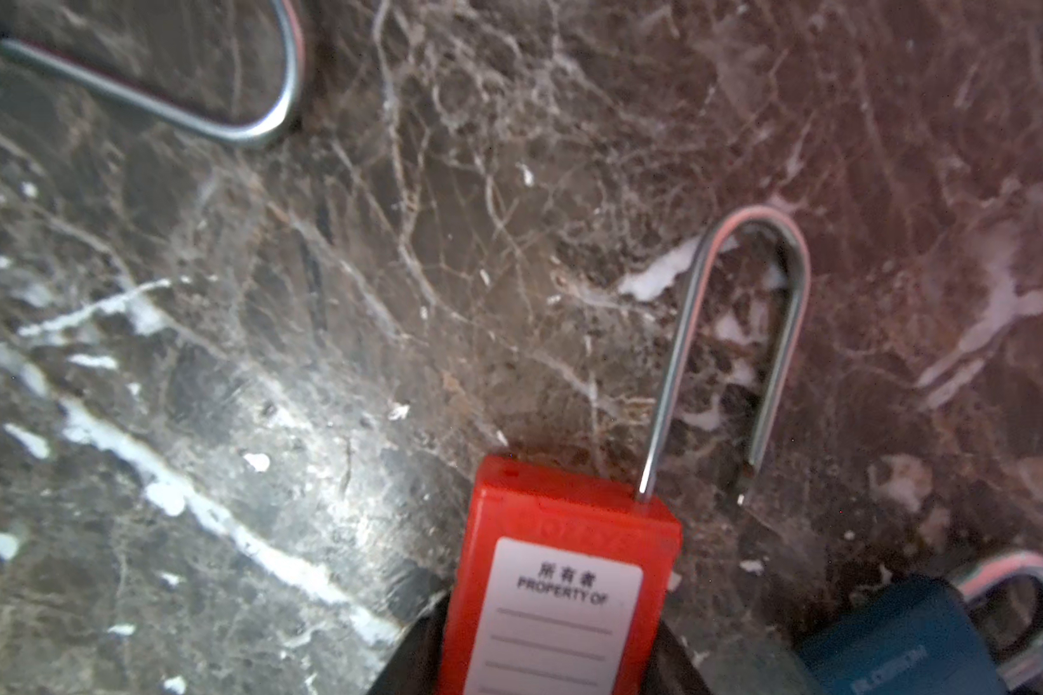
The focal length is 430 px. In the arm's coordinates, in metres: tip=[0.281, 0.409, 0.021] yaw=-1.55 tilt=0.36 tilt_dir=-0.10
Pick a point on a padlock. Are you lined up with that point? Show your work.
Padlock: at (913, 683)
Going straight down, the gripper lands at: (529, 637)
Offset right in the picture ≈ 0.083 m
Offset up in the picture ≈ -0.008 m
Picture right, in the arm's axes = (cos(yaw), sin(yaw)) = (cos(-1.55), sin(-1.55)) = (0.021, -1.000)
Picture up, in the arm's axes = (-sin(yaw), cos(yaw)) = (1.000, 0.021)
Move = offset right × picture right + offset up × picture up = 0.083 × (0.021, -1.000) + (-0.008) × (1.000, 0.021) = (-0.006, -0.083) m
Goal = tip + move = (0.281, 0.409) + (-0.006, -0.083) = (0.275, 0.326) m
Distance to move = √((-0.006)² + (-0.083)²) = 0.083 m
Lined up (within 0.02 m)? 0.083 ≥ 0.02, so no
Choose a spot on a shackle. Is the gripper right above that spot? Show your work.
Shackle: at (769, 218)
Going straight down, the gripper lands at: (529, 637)
Offset right in the picture ≈ 0.049 m
Offset up in the picture ≈ 0.084 m
Picture right, in the arm's axes = (cos(yaw), sin(yaw)) = (cos(-1.55), sin(-1.55)) = (0.021, -1.000)
Picture up, in the arm's axes = (-sin(yaw), cos(yaw)) = (1.000, 0.021)
Move = offset right × picture right + offset up × picture up = 0.049 × (0.021, -1.000) + 0.084 × (1.000, 0.021) = (0.085, -0.047) m
Goal = tip + move = (0.281, 0.409) + (0.085, -0.047) = (0.366, 0.362) m
Distance to move = √(0.085² + (-0.047)²) = 0.097 m
Lined up (within 0.02 m)? 0.097 ≥ 0.02, so no
